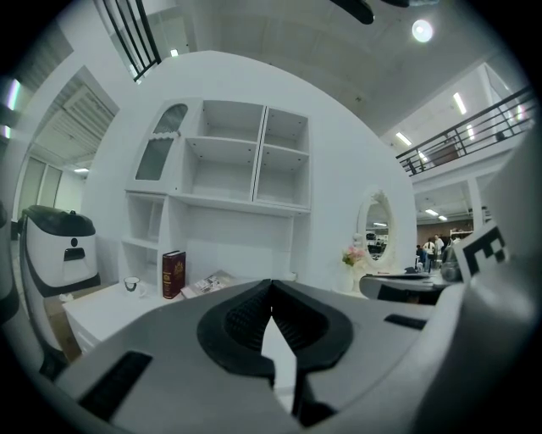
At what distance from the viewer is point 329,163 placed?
0.985m

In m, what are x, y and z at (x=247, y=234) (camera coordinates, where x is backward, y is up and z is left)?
(-0.809, -0.115, 0.144)

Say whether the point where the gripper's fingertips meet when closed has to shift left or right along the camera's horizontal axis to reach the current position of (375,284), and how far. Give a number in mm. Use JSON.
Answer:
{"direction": "right", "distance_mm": 126}

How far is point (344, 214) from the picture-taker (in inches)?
37.72

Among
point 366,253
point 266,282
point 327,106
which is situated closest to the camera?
point 266,282

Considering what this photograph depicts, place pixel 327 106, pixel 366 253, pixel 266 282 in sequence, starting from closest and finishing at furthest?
pixel 266 282 → pixel 366 253 → pixel 327 106

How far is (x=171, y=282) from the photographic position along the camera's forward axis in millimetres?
499

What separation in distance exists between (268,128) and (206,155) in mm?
492

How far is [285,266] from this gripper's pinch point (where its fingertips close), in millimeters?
777

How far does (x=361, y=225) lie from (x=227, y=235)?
1060mm

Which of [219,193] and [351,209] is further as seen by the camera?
[351,209]

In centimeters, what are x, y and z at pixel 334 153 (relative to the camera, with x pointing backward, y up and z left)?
(-100.8, 56.4, -58.1)

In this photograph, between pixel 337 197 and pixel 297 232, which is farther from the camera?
pixel 337 197

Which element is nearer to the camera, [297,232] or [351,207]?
[297,232]

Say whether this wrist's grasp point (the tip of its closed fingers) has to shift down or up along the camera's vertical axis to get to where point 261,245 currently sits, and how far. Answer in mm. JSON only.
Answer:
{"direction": "down", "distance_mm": 134}

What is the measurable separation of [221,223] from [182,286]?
448mm

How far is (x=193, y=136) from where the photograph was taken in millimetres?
571

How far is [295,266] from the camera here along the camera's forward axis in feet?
2.407

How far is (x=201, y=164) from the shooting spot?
31.45 inches

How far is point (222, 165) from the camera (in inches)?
32.39

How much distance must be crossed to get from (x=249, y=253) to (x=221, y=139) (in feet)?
2.276

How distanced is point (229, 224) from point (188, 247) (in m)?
0.316

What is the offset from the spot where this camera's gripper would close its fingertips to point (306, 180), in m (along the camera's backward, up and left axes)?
(-0.565, 0.255, -0.195)

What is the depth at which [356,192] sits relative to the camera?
1006mm

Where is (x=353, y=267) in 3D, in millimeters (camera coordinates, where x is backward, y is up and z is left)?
(-831, -386, -632)

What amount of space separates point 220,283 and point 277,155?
0.792 m

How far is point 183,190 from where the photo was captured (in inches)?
25.88
